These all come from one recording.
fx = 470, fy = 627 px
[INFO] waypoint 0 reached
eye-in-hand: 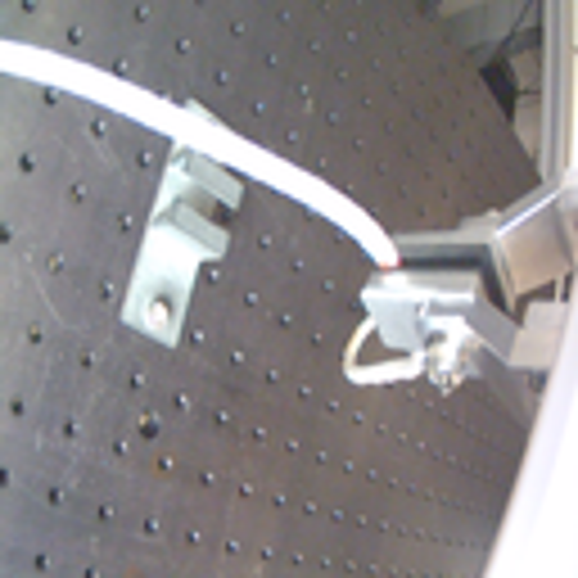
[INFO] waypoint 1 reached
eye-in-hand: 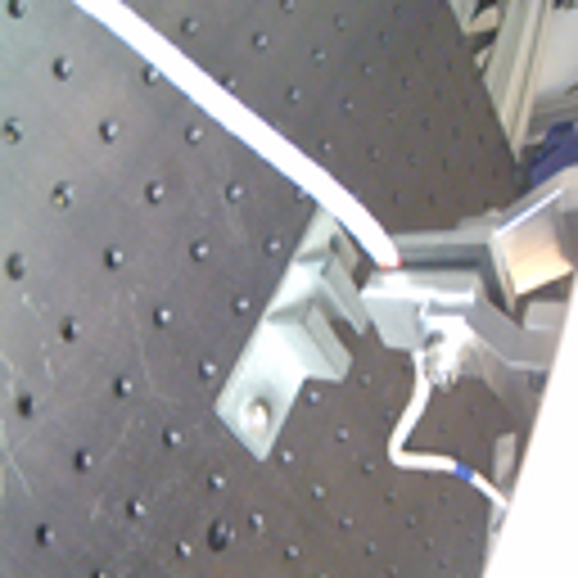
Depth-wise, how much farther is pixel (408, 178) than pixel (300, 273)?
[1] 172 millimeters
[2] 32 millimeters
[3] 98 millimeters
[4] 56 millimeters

4

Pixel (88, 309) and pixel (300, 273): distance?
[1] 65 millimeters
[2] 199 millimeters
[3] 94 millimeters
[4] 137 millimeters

3

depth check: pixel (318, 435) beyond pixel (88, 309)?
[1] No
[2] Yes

2

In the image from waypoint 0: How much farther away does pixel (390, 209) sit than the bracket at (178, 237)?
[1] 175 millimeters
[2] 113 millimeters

2

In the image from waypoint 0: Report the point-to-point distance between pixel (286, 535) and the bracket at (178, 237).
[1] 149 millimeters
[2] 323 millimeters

1

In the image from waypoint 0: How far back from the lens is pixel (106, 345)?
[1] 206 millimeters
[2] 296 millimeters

1

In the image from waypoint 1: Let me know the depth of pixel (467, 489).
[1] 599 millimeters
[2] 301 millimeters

2

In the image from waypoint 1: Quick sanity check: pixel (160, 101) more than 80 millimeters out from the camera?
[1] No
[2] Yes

2

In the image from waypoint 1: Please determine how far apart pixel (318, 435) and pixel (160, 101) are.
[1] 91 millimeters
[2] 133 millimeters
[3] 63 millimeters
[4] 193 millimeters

2

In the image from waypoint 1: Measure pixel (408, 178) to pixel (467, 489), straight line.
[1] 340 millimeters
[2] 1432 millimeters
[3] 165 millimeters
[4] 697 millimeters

3

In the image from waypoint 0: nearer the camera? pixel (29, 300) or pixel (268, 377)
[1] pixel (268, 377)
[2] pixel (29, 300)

2

